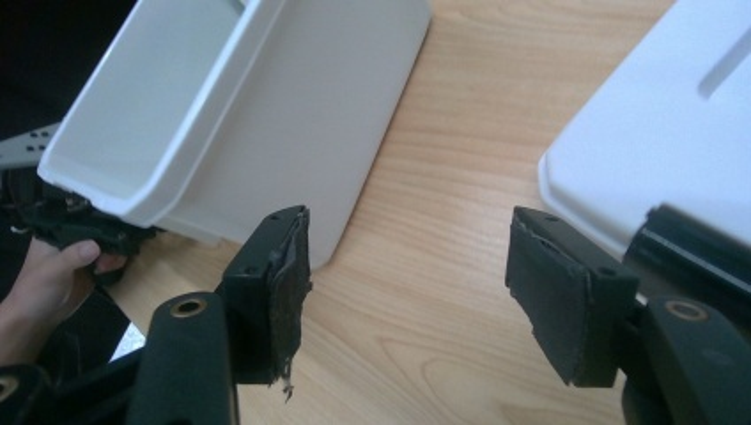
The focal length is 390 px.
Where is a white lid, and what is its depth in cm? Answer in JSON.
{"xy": [654, 140], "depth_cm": 15.2}
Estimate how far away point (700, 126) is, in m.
0.15
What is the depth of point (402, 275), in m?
0.22
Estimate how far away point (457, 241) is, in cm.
21.3
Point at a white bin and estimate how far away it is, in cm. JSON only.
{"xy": [293, 114], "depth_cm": 19.8}
